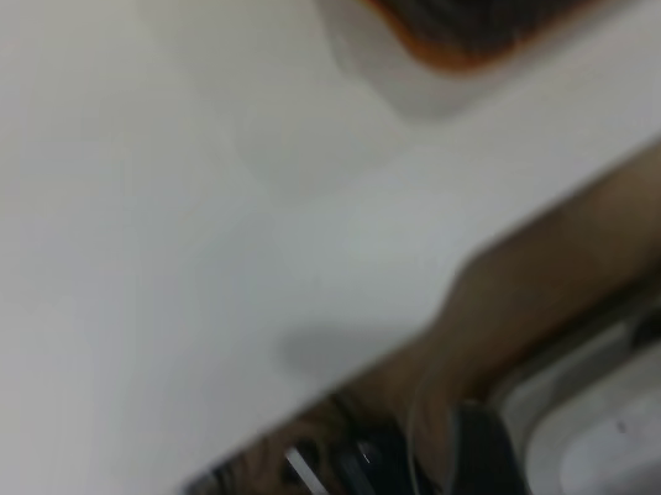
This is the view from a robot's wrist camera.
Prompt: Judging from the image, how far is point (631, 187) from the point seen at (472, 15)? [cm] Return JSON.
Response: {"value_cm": 86.6}

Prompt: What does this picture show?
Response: It is a blurry, tilted view of a smooth white surface with a dark, orange-edged object at the top and a brown area with dark and pale items at the lower right.

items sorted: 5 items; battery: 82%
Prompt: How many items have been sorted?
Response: 5 items have been sorted.

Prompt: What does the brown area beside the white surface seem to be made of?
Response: It looks like it could be wood, though the blur makes it hard to be sure.

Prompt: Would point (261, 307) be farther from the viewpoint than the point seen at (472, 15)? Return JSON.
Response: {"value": true}

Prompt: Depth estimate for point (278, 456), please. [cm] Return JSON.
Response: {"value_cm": 122.6}

